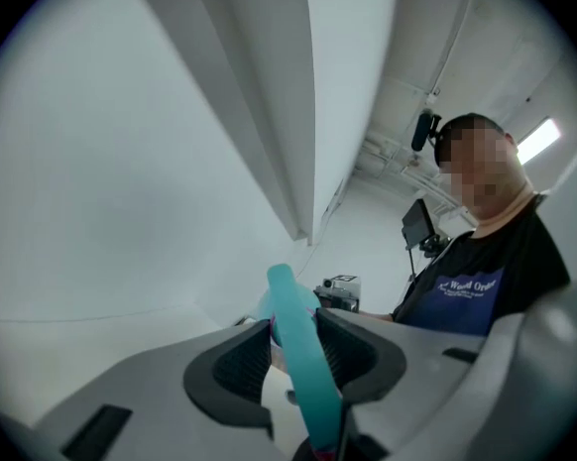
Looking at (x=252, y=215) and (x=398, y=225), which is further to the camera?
(x=398, y=225)

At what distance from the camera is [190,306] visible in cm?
50.2

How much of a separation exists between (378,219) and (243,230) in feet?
8.136

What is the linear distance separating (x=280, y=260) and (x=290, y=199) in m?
0.795

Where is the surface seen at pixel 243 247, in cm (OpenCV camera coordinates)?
(-22.0, 8.1, 70.7)

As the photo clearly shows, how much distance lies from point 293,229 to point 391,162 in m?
1.889

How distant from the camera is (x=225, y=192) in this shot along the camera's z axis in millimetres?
432

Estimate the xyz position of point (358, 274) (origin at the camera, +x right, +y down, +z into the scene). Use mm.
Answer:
(1102, 684, 2169)

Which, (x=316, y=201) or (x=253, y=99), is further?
(x=316, y=201)

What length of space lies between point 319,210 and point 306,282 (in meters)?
1.405

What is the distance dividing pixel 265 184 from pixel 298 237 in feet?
3.885

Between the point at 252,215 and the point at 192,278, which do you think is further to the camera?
the point at 252,215

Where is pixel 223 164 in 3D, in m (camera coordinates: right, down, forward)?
(-0.175, -0.180, 0.369)

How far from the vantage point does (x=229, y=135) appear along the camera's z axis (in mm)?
333

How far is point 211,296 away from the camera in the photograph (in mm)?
647

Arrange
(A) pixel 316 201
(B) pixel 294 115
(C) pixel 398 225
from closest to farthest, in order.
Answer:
(B) pixel 294 115 → (A) pixel 316 201 → (C) pixel 398 225

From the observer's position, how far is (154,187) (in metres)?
0.236

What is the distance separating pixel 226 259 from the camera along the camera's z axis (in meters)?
0.622

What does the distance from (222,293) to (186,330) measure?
0.358 meters

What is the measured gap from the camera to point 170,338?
12.06 inches

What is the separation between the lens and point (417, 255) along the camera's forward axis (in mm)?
2125

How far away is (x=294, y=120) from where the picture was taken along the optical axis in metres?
0.368

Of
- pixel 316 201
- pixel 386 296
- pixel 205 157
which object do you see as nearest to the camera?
pixel 205 157
